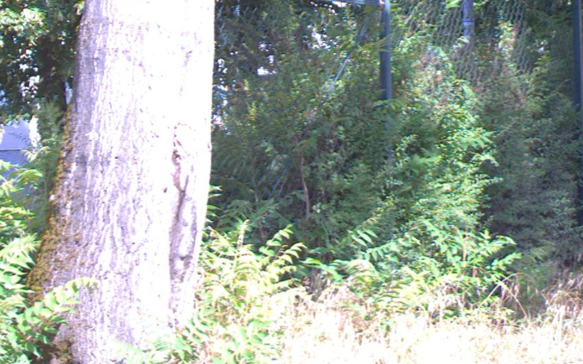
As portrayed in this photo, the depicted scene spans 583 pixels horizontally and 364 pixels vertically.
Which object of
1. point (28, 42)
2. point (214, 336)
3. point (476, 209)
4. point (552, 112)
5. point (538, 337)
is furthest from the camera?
point (28, 42)

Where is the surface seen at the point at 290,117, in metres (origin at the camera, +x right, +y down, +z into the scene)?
(-0.01, -0.31, 10.27)

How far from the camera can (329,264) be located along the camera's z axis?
1039 centimetres

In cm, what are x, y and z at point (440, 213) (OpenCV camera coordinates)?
(79, 16, 1127)

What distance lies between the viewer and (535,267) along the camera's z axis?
11.5 m

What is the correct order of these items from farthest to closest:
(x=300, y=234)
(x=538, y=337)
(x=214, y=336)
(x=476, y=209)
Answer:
1. (x=476, y=209)
2. (x=538, y=337)
3. (x=300, y=234)
4. (x=214, y=336)

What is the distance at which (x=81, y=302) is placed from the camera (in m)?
7.87

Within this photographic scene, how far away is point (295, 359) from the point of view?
837cm

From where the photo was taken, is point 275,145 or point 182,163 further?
point 275,145

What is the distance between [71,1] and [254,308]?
49.8ft

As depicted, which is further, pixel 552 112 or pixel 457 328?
pixel 552 112

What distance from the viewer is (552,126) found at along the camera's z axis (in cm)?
1321

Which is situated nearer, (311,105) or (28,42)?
(311,105)

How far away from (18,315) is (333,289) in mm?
2192

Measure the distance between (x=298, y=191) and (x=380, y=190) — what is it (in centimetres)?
47

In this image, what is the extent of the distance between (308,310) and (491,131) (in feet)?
10.6

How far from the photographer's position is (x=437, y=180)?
36.6 ft

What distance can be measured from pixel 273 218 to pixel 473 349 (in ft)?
3.64

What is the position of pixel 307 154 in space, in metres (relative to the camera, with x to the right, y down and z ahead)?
(0.08, -0.14, 10.50)

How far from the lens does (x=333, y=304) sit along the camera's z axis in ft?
30.7

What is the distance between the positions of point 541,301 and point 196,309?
3476mm

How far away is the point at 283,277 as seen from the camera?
855 cm

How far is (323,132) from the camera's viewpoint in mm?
10610
